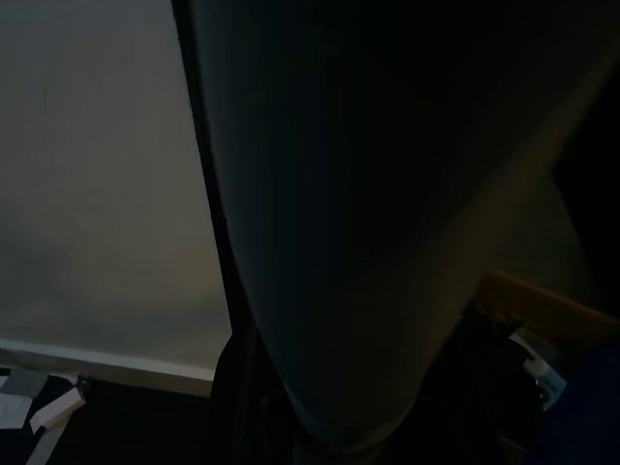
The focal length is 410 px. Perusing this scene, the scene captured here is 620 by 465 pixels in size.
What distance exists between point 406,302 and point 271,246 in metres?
0.019

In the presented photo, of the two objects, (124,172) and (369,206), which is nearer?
(369,206)

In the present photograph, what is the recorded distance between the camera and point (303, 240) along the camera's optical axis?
5.1 centimetres

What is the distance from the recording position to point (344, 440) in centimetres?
6.8

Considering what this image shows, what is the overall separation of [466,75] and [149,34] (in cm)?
31.8

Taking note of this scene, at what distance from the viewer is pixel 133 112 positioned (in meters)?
0.349

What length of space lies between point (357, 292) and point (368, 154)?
18 millimetres

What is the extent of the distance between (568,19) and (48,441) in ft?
2.984

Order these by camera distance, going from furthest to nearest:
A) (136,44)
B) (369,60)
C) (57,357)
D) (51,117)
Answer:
(57,357), (51,117), (136,44), (369,60)

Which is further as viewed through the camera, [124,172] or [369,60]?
[124,172]

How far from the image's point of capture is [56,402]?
0.745m

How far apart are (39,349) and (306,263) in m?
0.872

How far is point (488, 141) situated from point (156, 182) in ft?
1.316

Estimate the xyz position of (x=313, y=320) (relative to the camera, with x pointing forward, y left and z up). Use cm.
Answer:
(5.7, 0.0, -1.2)

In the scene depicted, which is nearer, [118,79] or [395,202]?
[395,202]

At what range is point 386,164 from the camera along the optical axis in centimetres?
4.4

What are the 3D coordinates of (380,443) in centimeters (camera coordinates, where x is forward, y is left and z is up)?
(7.0, -1.2, -3.6)

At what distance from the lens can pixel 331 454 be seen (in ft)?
0.233

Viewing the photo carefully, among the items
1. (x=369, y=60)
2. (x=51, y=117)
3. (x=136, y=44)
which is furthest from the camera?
(x=51, y=117)

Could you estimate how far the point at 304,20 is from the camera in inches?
1.47

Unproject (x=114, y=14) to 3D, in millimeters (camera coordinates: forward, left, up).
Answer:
(290, 140, 155)

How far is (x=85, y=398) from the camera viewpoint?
0.758m

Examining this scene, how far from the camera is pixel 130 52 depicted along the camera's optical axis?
31.0cm
